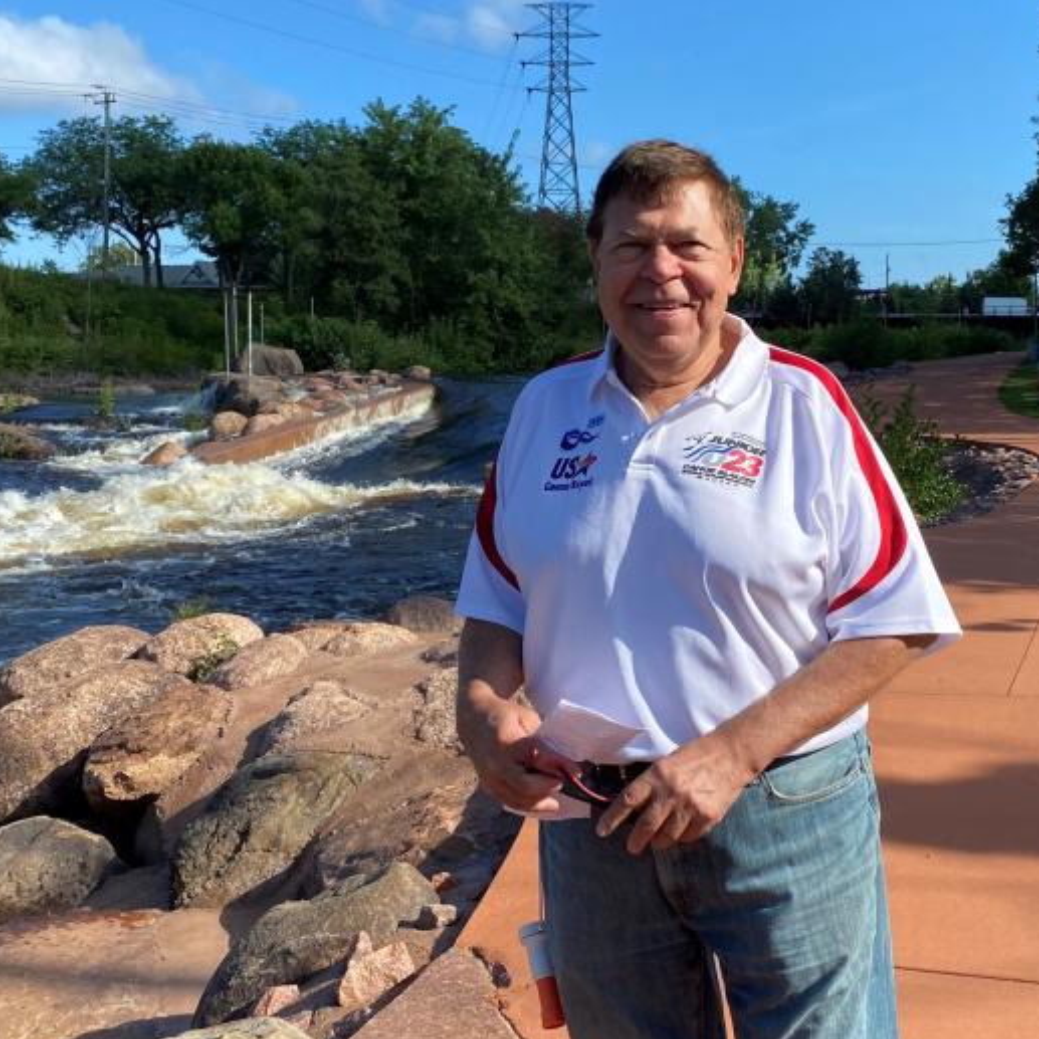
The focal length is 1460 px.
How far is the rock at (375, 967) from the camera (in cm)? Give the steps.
Edges: (334, 996), (417, 934)
Actual size ≈ 28.0 cm
Size in the image = √((417 - 334)² + (996 - 934)²) = 104 px
Distance from the camera = focal length · actual size / size in the image = 1460 · 28.0 / 104 = 393.1 cm
